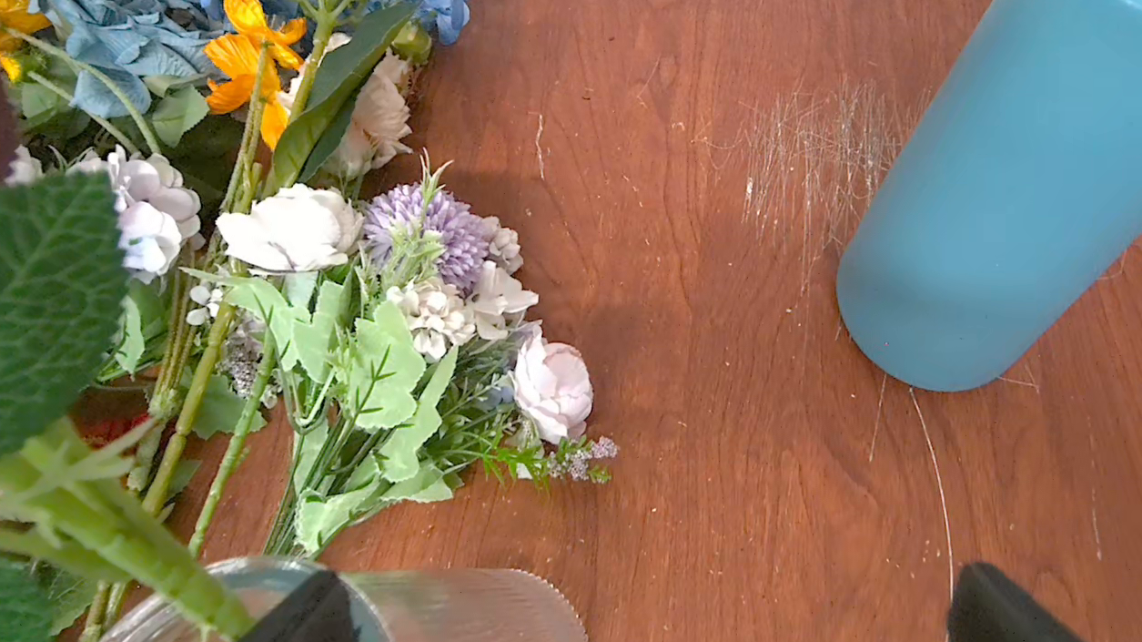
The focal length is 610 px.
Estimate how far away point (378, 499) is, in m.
0.28
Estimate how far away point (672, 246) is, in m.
0.38
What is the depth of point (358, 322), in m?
0.27
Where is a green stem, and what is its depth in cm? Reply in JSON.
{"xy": [263, 375], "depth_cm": 30.5}
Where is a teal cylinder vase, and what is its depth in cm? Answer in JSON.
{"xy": [979, 198], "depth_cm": 22.1}
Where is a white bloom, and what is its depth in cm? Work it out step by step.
Pixel: (299, 228)
Endpoints: (288, 188), (291, 271)
Apparent size = √((291 - 288)² + (271 - 188)²) = 83 px
Actual size ≈ 3.5 cm
Distance from the camera = focal length × actual size / apparent size = 610 × 3.5 / 83 = 25.7 cm
